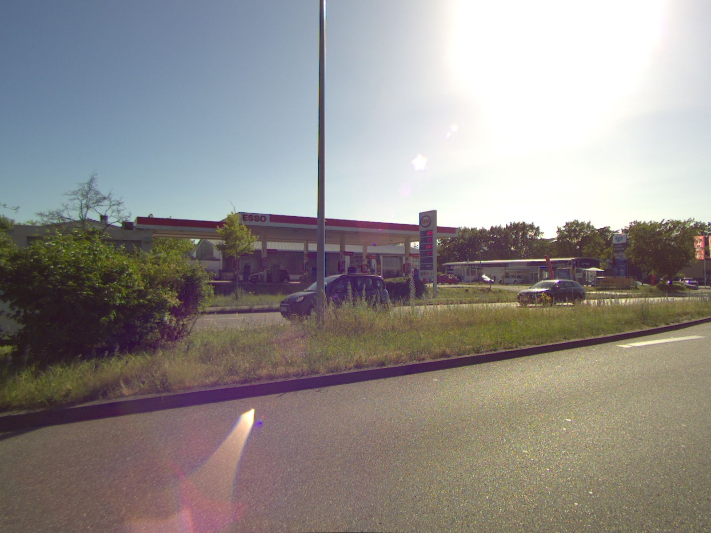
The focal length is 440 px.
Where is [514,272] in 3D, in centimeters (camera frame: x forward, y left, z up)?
(7114, -2582, -93)

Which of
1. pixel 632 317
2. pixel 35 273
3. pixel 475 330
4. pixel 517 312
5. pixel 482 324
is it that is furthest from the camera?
pixel 632 317

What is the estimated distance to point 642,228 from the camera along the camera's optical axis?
182 ft

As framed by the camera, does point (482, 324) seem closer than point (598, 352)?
No

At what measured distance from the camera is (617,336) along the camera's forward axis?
383 inches

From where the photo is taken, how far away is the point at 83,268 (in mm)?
5537

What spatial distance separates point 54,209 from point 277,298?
12.8 metres

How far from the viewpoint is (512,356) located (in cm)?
732

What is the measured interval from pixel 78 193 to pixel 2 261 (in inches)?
862

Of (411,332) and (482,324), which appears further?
(482,324)

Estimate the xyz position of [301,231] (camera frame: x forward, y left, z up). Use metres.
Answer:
(46.11, 5.66, 3.56)

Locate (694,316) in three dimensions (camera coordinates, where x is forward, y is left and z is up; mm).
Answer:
(13677, -10551, -1507)

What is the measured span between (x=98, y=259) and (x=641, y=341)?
995cm

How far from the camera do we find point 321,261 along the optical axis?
8915 mm

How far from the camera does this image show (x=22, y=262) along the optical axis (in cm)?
536

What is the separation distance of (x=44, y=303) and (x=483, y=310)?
9.08m

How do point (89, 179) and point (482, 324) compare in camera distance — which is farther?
point (89, 179)

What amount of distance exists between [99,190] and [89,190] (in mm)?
687

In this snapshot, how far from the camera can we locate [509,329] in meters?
8.75

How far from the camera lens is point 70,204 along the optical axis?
75.5 feet

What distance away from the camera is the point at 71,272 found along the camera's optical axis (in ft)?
18.3

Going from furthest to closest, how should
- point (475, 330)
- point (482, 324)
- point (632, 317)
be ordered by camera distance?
1. point (632, 317)
2. point (482, 324)
3. point (475, 330)

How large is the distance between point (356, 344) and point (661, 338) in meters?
7.07
